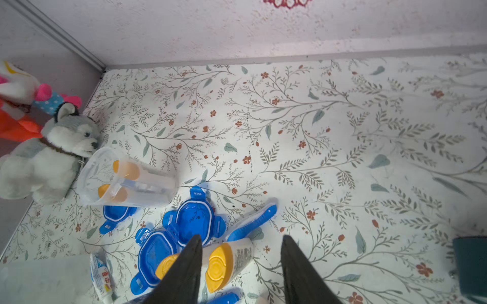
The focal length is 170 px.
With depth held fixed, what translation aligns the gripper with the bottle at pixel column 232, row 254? 1.2 centimeters to the left, 10.0 centimeters down.
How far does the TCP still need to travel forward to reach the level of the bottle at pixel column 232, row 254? 6.0 centimeters.
